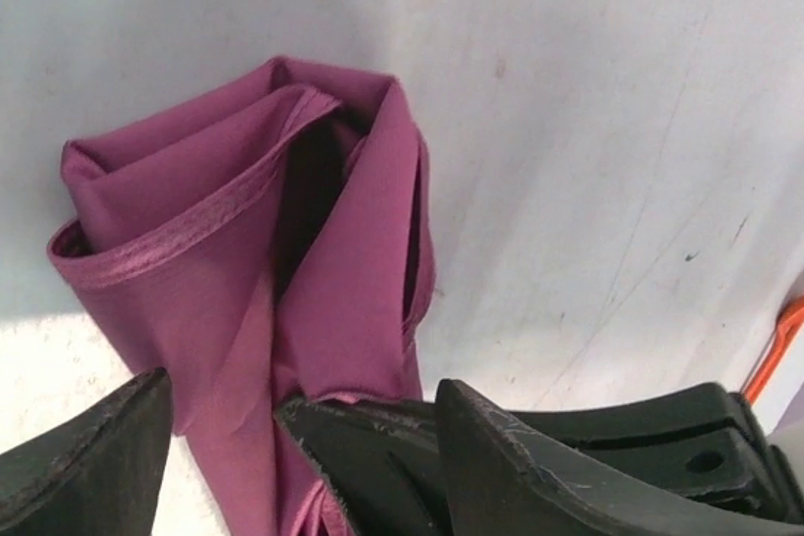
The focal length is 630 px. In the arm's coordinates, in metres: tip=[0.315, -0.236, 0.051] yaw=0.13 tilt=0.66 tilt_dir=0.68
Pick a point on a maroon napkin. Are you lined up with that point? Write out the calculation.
Maroon napkin: at (240, 256)
Spot straight below the gripper: (243, 335)
Error right in the image ≈ -0.001 m
Error up in the image ≈ 0.025 m
Image right, in the arm's axes = (cos(yaw), sin(yaw)) = (cos(0.13), sin(0.13)) = (0.992, 0.130)
Image up, in the arm's axes = (-sin(yaw), cos(yaw)) = (-0.130, 0.992)
Move = error right × image right + error up × image up = -0.001 × (0.992, 0.130) + 0.025 × (-0.130, 0.992) = (-0.004, 0.025) m
New position = tip + move = (0.315, -0.236) + (-0.004, 0.025) = (0.311, -0.211) m
Length of the move = √((-0.004)² + 0.025²) = 0.025 m
Lined up (within 0.02 m)? 0.025 ≥ 0.02, so no
